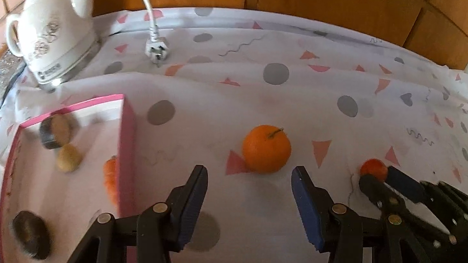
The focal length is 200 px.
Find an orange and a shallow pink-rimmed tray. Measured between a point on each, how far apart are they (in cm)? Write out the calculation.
Orange: pixel (267, 148), depth ≈ 14.0 cm
Shallow pink-rimmed tray: pixel (95, 133), depth ≈ 15.5 cm
Difference across the image ≈ 16.7 cm
Depth difference = 15.5 - 14.0 = 1.5 cm
Total distance = √(difference across the image² + depth difference²) = √(16.7² + 1.5²) = 16.8 cm
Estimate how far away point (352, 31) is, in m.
0.318
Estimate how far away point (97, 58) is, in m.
0.239
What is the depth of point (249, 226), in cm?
12.7
